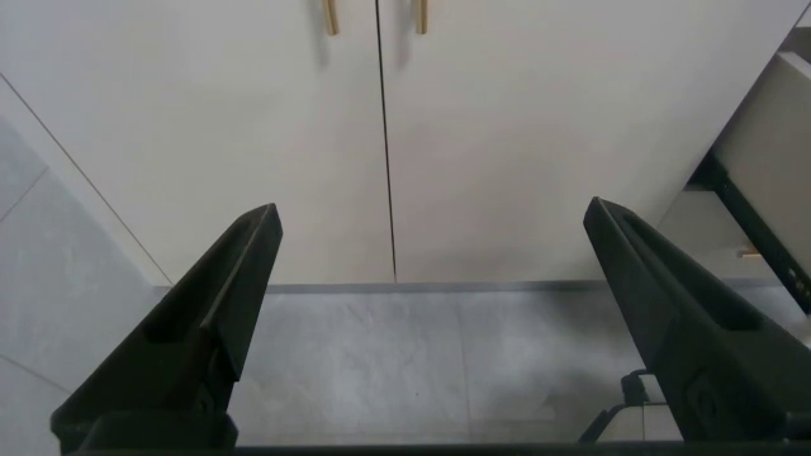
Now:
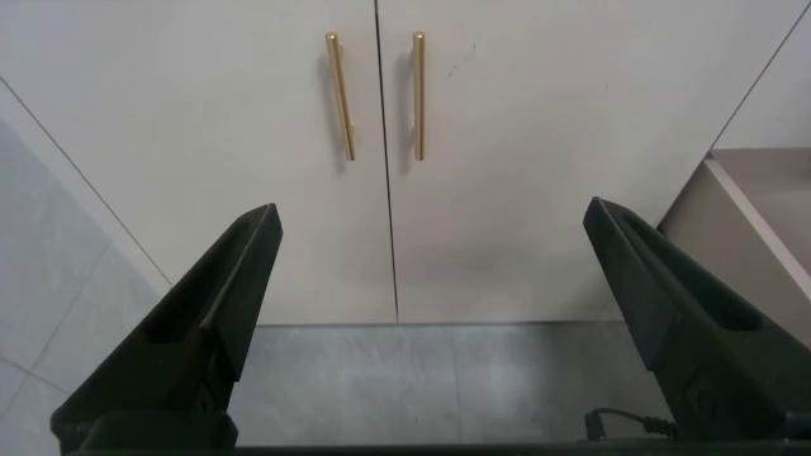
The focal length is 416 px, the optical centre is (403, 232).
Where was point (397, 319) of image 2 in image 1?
[395, 281]
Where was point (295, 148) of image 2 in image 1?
[263, 25]
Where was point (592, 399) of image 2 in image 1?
[618, 371]
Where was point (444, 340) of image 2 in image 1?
[448, 307]
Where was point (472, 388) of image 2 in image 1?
[480, 358]
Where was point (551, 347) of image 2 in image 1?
[570, 314]
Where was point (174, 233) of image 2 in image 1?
[125, 156]
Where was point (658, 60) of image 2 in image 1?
out of view
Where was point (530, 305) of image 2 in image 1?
[548, 259]
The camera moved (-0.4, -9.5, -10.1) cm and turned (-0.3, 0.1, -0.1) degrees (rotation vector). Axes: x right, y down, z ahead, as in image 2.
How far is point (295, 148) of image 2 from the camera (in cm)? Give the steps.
In image 1: (263, 25)
Lens distortion: small
Corrected for the turn = (263, 25) rotated by (0.3, -0.1, 0.1) degrees = (262, 22)
Disparity in y = 22 - 148 = -126 px
Pixels from centre = 22 - 232 = -210 px
Depth = (focal length * move down - pixels from centre * move ahead) / disparity = (416 * (-9.5) - (-210) * (-10.1)) / (-126) = (-3952 - 2121) / (-126) = -6073 / (-126) = 48.2 cm
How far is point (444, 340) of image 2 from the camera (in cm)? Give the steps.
In image 1: (448, 307)
Lens distortion: small
Corrected for the turn = (448, 307) rotated by (0.3, -0.1, 0.1) degrees = (447, 305)
Disparity in y = 305 - 340 = -35 px
Pixels from centre = 305 - 232 = 73 px
Depth = (focal length * move down - pixels from centre * move ahead) / disparity = (416 * (-9.5) - 73 * (-10.1)) / (-35) = (-3952 - (-737.3)) / (-35) = -3214.7 / (-35) = 91.8 cm
